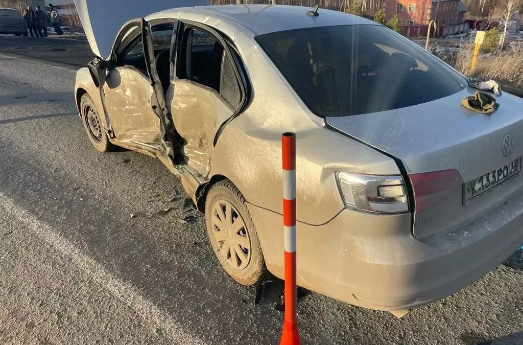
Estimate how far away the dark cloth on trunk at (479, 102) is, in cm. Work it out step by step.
Edges: (465, 96), (496, 109)
Actual size ~ 19.3 cm
Size in the image = sqrt((496 - 465)**2 + (109 - 96)**2) = 34 px
Focal length ~ 410 px
Depth = focal length * actual size / size in the image = 410 * 19.3 / 34 = 232.7 cm
